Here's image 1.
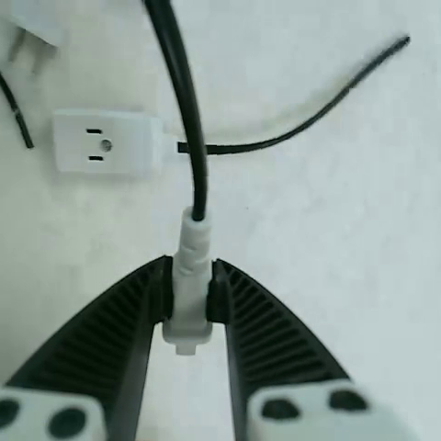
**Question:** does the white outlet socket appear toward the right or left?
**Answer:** Left.

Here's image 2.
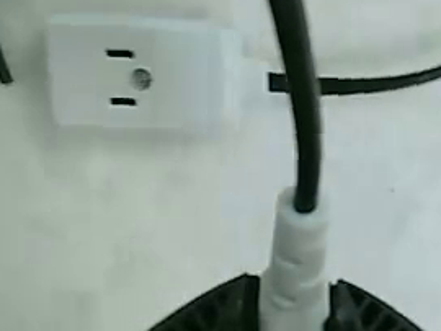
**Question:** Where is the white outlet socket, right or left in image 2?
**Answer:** Left.

